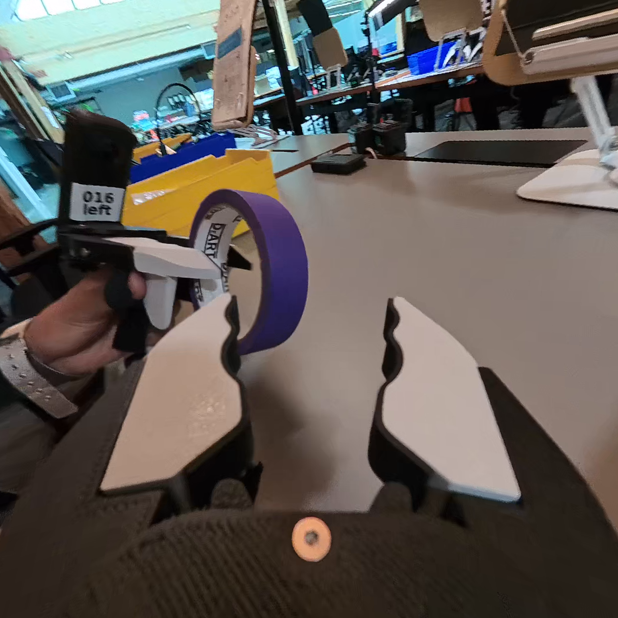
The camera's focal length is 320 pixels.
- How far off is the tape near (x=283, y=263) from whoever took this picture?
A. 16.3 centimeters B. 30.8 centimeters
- A
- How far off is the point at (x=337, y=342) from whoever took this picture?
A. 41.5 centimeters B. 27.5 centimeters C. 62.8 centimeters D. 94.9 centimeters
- B
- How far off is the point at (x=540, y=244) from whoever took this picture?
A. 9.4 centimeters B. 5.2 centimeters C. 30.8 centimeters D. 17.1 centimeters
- C
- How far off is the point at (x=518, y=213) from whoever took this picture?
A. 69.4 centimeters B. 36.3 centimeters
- B
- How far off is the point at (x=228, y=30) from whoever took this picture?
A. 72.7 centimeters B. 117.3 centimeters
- B
